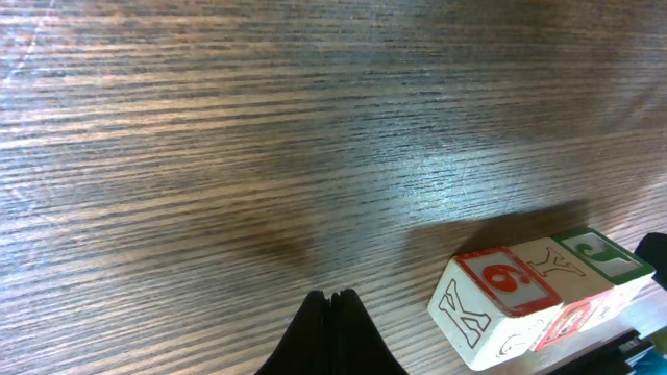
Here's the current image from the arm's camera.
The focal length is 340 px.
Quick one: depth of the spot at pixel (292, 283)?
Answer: 10.0 cm.
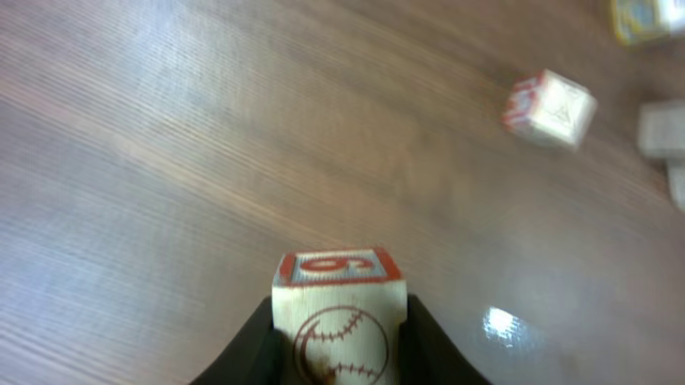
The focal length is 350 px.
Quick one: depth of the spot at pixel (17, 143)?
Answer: 19.5 cm.
